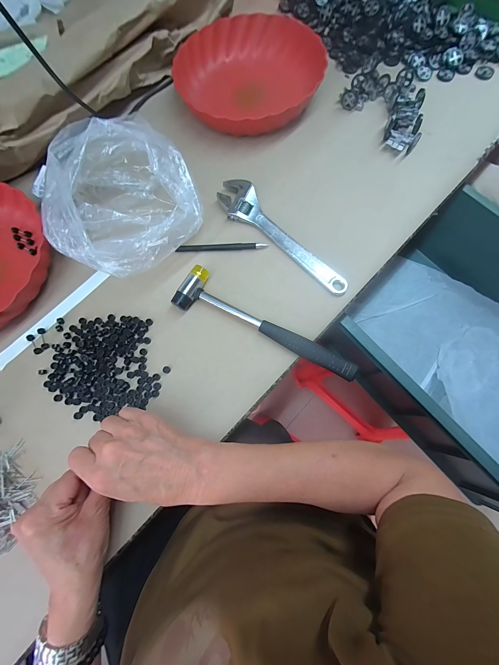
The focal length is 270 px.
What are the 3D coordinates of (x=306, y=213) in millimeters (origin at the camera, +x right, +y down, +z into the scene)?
(90, -189, 423)

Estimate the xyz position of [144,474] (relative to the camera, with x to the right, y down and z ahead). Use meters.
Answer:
(-0.093, 0.126, 0.236)

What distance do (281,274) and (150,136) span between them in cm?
25.2

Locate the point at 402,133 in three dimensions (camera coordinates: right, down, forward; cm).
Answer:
(23.8, -30.9, 41.3)

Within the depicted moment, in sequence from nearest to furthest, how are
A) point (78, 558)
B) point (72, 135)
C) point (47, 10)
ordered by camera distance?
point (78, 558), point (72, 135), point (47, 10)

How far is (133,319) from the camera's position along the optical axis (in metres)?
0.361

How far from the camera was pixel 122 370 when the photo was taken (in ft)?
1.126

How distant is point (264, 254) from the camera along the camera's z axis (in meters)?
0.382

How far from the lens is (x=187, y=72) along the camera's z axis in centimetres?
45.9

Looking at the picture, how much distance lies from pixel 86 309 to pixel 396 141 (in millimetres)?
532

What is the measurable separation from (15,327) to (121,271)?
18.1cm

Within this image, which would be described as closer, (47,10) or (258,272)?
(258,272)

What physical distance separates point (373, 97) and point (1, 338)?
69.1cm

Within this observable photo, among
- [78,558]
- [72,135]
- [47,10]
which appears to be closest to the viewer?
[78,558]

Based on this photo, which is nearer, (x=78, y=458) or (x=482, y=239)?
(x=78, y=458)

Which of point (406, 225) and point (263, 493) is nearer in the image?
point (263, 493)

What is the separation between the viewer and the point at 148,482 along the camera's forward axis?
236 mm

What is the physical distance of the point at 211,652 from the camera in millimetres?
185

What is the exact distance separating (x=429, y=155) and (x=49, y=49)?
600 mm

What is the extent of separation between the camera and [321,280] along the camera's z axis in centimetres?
36.4

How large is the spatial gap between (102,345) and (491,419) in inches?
26.78

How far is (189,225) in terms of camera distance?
1.150ft

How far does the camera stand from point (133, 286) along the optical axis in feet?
1.259
